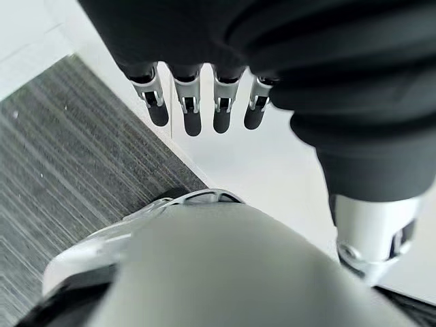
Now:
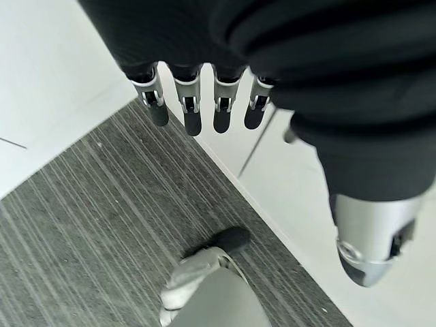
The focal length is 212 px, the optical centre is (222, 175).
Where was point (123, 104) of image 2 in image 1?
[41, 70]
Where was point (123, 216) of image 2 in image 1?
[51, 191]
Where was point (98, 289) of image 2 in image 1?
[30, 271]
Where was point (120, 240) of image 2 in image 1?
[51, 215]
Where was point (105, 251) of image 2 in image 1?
[33, 229]
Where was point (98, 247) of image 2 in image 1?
[24, 226]
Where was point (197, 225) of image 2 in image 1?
[137, 191]
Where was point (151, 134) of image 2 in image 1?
[77, 101]
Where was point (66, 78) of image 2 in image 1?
out of view
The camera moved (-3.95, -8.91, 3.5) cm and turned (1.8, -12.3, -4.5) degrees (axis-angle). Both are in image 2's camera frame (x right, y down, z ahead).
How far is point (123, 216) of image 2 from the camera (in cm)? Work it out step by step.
Same point in image 1: (51, 191)
Lens distortion: small
Without the rotation = (51, 191) rotated by (-1.8, 12.3, 4.5) degrees = (115, 185)
Disparity in y = 185 - 216 = -31 px
Pixels from centre = 185 - 175 = 10 px
Depth = (focal length * move down - pixels from centre * move ahead) / disparity = (212 * (-8.91) - 10 * 3.5) / (-31) = (-1888.92 - 35) / (-31) = -1923.92 / (-31) = 62.1 cm
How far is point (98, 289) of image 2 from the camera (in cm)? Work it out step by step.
Same point in image 1: (30, 271)
Lens distortion: small
Without the rotation = (30, 271) rotated by (-1.8, 12.3, 4.5) degrees = (93, 252)
Disparity in y = 252 - 289 = -37 px
Pixels from centre = 252 - 175 = 77 px
Depth = (focal length * move down - pixels from centre * move ahead) / disparity = (212 * (-8.91) - 77 * 3.5) / (-37) = (-1888.92 - 269.5) / (-37) = -2158.42 / (-37) = 58.3 cm
